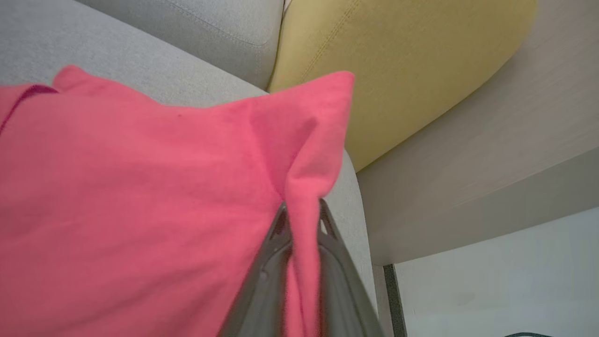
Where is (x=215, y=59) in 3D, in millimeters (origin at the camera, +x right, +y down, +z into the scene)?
(-154, -233, 418)

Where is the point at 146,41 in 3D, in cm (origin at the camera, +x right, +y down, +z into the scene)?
(-17.7, -16.7, 25.7)

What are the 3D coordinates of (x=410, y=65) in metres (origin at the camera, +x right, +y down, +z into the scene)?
(0.173, -0.191, 0.359)

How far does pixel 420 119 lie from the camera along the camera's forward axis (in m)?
0.45

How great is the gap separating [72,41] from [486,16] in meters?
0.48

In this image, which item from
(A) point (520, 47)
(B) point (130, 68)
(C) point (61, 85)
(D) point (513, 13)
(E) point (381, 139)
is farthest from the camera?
(E) point (381, 139)

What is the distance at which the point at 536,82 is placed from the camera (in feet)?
1.05

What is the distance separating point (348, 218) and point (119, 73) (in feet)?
0.97

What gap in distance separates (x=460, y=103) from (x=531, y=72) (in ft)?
0.34

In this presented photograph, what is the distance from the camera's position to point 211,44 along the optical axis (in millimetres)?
402

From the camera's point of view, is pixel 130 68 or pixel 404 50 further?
pixel 404 50

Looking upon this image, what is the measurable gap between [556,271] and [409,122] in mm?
384

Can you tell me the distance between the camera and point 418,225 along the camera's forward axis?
1.509 feet

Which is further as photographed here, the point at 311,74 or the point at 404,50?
the point at 311,74

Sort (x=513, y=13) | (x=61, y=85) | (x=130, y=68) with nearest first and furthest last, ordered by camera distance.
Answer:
(x=61, y=85) < (x=130, y=68) < (x=513, y=13)

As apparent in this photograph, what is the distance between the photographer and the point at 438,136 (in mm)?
443

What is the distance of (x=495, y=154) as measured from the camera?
0.35 meters

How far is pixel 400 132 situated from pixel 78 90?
49.1cm

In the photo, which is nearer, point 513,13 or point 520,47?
point 513,13

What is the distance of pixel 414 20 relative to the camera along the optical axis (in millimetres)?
311

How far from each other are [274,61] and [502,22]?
0.39m

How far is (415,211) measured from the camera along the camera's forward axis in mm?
450

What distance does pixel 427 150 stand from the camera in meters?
0.46
